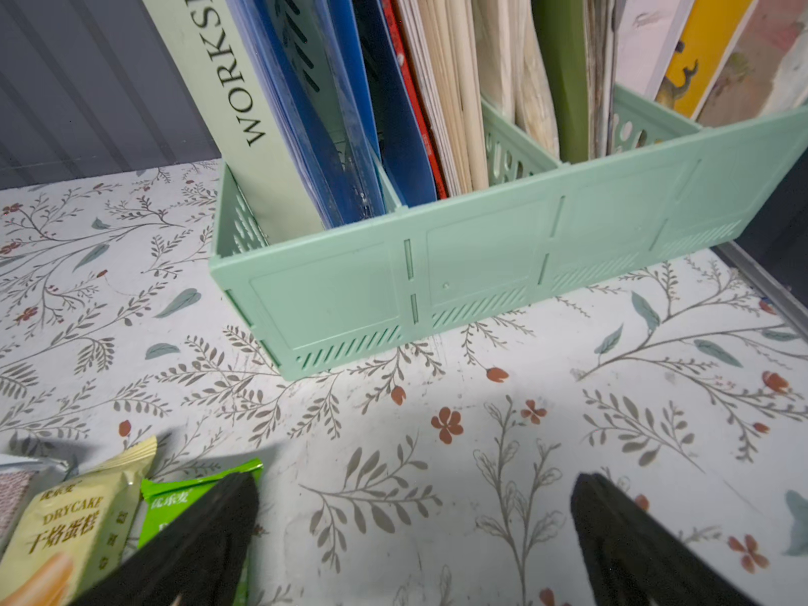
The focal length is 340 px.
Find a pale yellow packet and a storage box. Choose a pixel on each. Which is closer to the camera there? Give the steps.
Pale yellow packet: pixel (70, 535), depth ≈ 14.6 cm
Storage box: pixel (349, 291), depth ≈ 17.1 cm
Compare the depths: 14.6 < 17.1
Closer to the camera: pale yellow packet
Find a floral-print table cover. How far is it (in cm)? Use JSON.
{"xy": [652, 380], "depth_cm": 19.1}
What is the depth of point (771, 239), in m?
0.237
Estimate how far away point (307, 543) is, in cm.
15.3
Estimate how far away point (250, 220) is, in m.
0.212
